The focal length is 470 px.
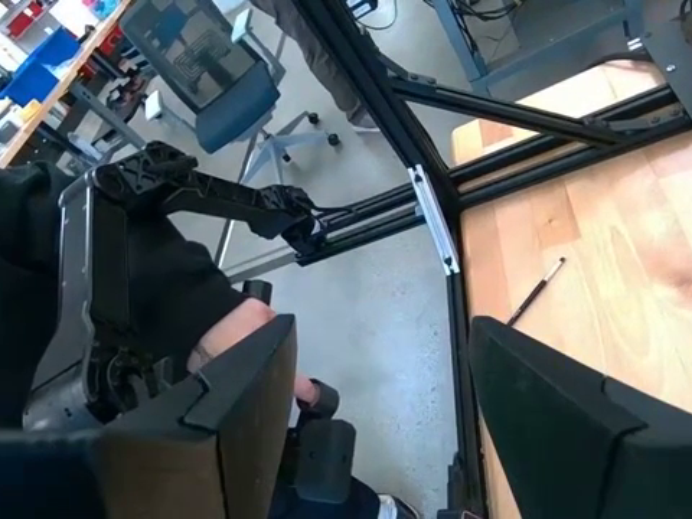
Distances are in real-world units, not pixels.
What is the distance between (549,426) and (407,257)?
5.896 ft

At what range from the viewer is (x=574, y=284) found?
1.717ft

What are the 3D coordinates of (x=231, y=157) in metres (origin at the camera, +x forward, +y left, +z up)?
(3.335, 0.819, 0.727)

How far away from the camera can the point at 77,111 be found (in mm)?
3694

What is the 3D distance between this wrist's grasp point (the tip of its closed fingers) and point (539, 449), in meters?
0.041

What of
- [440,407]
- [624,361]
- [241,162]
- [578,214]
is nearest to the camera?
[624,361]

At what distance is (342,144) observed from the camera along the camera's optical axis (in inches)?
103.20

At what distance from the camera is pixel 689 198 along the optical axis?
50.3cm

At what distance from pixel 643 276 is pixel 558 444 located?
500 millimetres

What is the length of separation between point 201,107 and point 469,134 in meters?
2.268

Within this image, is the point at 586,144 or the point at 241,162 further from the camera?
the point at 241,162

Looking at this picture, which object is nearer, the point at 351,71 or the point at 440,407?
the point at 351,71

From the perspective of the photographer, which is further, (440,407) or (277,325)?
(440,407)

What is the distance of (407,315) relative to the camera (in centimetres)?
169.5

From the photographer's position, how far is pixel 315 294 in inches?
80.71

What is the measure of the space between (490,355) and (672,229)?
1.692 ft

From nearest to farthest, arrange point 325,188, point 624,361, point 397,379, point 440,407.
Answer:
point 624,361 → point 440,407 → point 397,379 → point 325,188

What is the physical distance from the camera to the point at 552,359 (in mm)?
81

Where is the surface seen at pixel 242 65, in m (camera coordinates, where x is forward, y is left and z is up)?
(2.593, 0.575, 1.082)

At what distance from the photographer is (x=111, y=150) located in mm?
3878

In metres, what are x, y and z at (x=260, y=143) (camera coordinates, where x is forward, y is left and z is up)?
(2.862, 0.526, 0.712)

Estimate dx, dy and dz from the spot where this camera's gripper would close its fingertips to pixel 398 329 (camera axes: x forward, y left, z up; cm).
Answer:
(157.3, -17.8, -23.2)

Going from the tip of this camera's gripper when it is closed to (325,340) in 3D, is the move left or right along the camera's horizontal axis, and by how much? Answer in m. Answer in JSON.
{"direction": "left", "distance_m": 0.093}

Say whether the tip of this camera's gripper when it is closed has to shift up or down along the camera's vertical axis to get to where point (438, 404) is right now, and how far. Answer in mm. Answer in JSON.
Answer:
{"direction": "down", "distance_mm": 426}

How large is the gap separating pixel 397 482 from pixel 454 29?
153.6 cm

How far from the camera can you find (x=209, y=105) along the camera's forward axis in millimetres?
2649

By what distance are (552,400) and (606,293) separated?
49.1 cm
